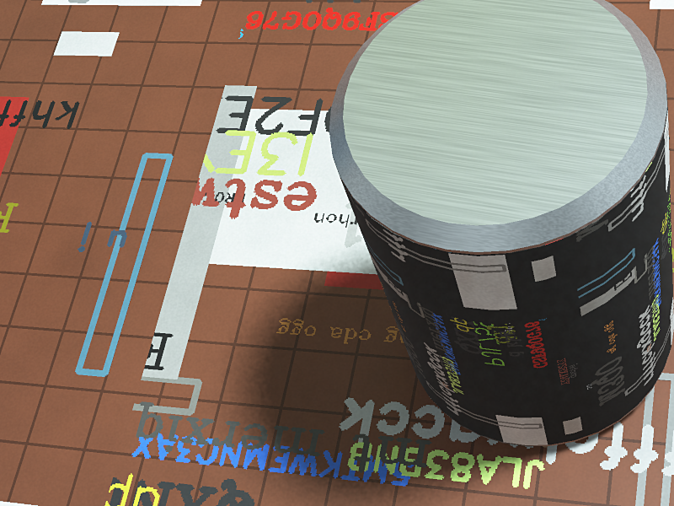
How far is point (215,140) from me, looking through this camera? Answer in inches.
17.8

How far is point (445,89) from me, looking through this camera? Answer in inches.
12.0

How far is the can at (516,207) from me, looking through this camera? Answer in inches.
11.2

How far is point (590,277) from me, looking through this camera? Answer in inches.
11.9

